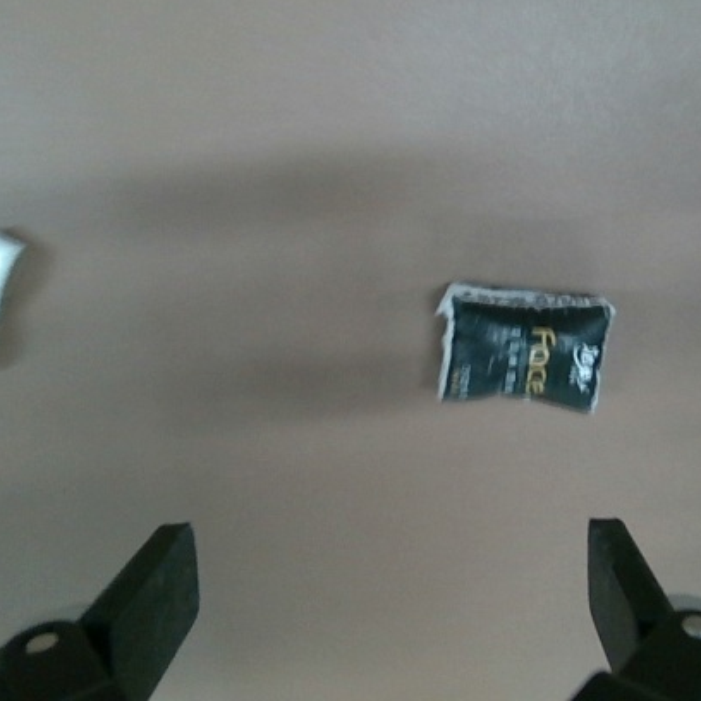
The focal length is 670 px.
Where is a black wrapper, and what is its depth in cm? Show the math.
Pixel: (526, 346)
Opposite edges: (443, 340), (602, 356)
Size in pixels = sqrt((602 - 443)^2 + (356 - 340)^2) = 160 px
Physical size: about 7.7 cm
Depth = focal length * physical size / size in pixels = 670 * 7.7 / 160 = 32.2 cm
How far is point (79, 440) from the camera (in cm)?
34.3
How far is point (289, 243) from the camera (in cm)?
31.9
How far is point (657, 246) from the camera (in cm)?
32.2
